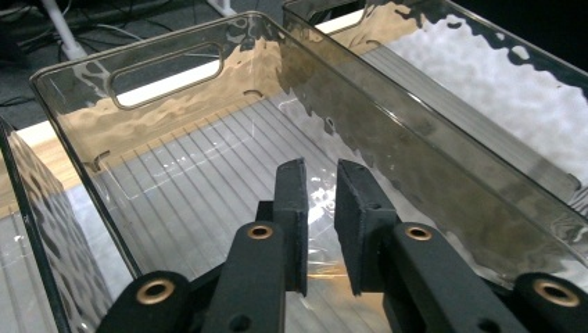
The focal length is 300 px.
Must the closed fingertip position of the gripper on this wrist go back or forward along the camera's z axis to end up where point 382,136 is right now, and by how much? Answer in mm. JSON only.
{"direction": "forward", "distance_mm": 82}

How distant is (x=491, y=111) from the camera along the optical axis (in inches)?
11.74

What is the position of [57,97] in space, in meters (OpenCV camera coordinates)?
(-0.139, -0.041, 0.175)

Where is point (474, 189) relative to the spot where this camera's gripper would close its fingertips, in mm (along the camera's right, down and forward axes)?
(87, 5, 47)

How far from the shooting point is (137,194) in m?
0.208

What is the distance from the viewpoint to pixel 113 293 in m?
0.171

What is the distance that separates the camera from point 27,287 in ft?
0.547

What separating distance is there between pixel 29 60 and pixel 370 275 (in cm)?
157.7

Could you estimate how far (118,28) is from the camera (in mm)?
1423

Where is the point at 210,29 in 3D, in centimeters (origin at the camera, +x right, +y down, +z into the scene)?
(-6.0, -9.7, 21.2)

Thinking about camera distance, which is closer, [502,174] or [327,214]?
[502,174]

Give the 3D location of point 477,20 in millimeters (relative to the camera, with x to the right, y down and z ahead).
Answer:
(166, -133, 271)

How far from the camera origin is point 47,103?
0.548 ft

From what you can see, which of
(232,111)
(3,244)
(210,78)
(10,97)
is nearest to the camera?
(3,244)

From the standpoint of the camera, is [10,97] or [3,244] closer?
[3,244]

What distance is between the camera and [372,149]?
0.212m

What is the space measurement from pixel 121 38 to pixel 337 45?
1529 mm

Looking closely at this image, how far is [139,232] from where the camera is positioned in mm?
193

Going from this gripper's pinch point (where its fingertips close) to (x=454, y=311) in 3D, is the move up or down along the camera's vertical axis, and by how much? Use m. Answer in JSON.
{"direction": "down", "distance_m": 0.017}

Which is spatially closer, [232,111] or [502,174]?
[502,174]

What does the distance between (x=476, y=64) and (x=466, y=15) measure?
4.6 cm

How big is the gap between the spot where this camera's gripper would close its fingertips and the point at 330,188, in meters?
0.120

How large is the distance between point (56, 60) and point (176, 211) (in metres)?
1.407

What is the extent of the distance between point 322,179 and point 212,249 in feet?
0.312

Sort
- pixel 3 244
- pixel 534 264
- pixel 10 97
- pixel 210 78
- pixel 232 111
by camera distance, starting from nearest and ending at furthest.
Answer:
pixel 534 264
pixel 3 244
pixel 210 78
pixel 232 111
pixel 10 97

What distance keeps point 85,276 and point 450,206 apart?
0.203 m

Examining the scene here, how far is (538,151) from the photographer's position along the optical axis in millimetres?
282
